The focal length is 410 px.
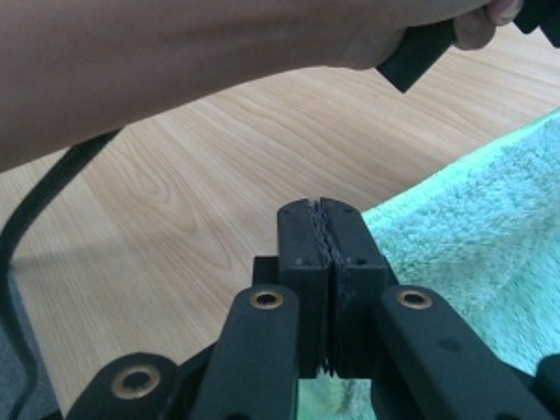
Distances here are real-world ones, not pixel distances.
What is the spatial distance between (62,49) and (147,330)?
13.3 centimetres

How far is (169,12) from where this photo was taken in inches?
5.33

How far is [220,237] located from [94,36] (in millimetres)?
138

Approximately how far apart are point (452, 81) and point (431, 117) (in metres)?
0.07

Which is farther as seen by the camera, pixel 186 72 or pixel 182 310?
pixel 182 310

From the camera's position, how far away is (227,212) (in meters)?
0.26

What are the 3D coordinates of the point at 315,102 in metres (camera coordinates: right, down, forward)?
(0.032, -0.096, 0.364)

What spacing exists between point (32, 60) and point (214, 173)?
169mm

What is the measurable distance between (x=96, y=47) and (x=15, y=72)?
2.6 cm

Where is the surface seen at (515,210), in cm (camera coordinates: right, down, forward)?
(9.1, 0.0, 15.5)

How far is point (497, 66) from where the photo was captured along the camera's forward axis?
0.39 m

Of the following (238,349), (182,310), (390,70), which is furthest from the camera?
(182,310)

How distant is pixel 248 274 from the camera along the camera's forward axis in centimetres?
22.4

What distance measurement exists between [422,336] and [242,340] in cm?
2.7

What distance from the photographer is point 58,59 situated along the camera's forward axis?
0.13 meters

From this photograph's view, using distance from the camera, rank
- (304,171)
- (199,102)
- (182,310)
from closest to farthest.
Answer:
1. (182,310)
2. (304,171)
3. (199,102)

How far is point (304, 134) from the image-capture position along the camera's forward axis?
0.33 m

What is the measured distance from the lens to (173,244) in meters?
0.24

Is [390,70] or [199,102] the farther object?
[199,102]

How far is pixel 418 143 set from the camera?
30.6cm

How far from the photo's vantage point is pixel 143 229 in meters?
0.26

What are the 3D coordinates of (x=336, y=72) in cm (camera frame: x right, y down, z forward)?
(5.6, -13.8, 40.8)

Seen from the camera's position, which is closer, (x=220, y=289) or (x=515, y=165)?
(x=515, y=165)
